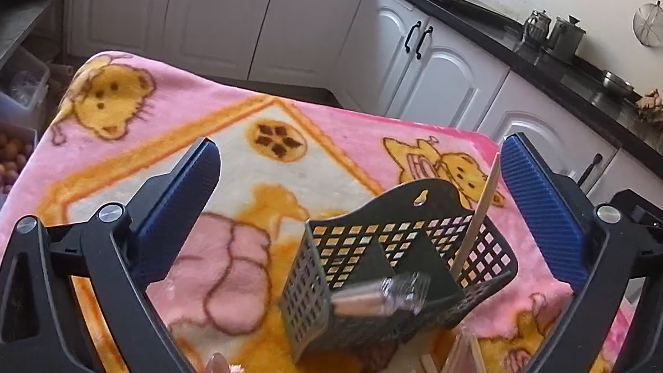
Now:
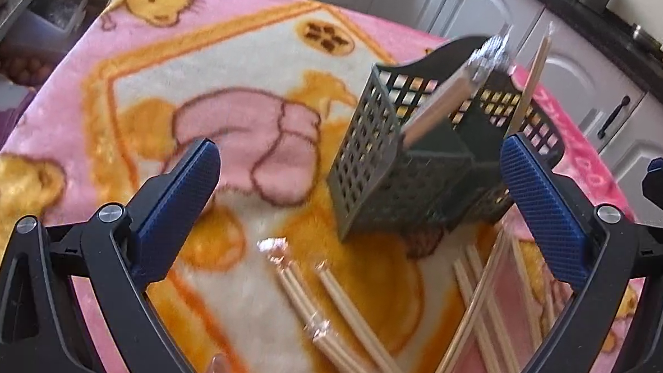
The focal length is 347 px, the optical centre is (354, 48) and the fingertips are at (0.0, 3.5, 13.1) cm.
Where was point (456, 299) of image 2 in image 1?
out of view
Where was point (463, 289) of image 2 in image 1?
out of view
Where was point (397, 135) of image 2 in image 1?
[327, 304]
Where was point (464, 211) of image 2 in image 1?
[418, 326]
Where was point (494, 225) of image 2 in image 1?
[451, 330]
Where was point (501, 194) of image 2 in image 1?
[459, 303]
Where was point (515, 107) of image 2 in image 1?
[466, 228]
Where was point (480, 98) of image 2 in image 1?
[428, 227]
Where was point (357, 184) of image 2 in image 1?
[306, 317]
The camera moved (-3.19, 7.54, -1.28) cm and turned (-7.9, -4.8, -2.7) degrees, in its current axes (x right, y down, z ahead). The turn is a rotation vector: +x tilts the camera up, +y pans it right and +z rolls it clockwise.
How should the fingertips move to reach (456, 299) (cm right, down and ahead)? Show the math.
In image 1: out of view, so can't triangulate
Estimated depth ≈ 21.7 cm
Right of the camera ≈ 8.2 cm
Down from the camera ≈ 20.2 cm
From the fingertips = (right, down, depth) − fingertips = (8.2, 20.2, 21.7) − (0.0, 3.5, 13.1) = (8.2, 16.7, 8.6) cm
Between the fingers? no
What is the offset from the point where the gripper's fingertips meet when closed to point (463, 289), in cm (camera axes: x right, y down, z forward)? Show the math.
In image 1: out of view, so can't triangulate
Estimated depth ≈ 22.4 cm
Right of the camera ≈ 8.9 cm
Down from the camera ≈ 19.8 cm
From the fingertips = (right, down, depth) − fingertips = (8.9, 19.8, 22.4) − (0.0, 3.5, 13.1) = (8.9, 16.3, 9.3) cm
Between the fingers? no
